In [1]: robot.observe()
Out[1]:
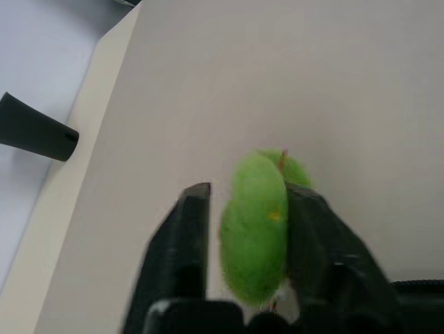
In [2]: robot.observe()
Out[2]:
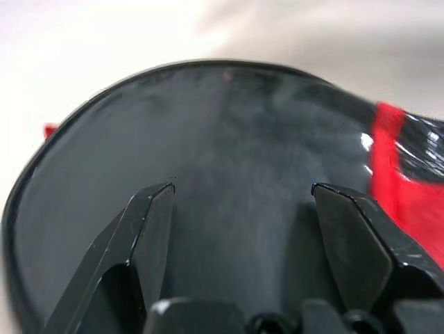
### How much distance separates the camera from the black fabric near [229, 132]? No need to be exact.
134 mm

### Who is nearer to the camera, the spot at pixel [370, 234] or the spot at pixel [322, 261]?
the spot at pixel [370, 234]

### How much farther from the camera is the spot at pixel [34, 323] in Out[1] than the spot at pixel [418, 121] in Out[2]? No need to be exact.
232 mm

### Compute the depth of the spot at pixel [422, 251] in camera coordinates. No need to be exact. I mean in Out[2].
61 mm

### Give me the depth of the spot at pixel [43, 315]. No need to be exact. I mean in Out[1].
351 mm

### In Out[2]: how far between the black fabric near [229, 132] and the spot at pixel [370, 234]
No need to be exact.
82 mm

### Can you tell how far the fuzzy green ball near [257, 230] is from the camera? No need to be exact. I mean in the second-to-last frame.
84 mm

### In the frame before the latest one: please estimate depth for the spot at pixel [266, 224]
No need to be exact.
84 mm

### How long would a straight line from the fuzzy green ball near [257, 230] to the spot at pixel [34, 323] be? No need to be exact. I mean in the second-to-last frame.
415 mm

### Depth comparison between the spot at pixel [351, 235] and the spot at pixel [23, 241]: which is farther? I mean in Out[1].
the spot at pixel [23, 241]

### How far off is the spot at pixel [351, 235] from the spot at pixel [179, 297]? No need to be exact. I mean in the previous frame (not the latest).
47 mm

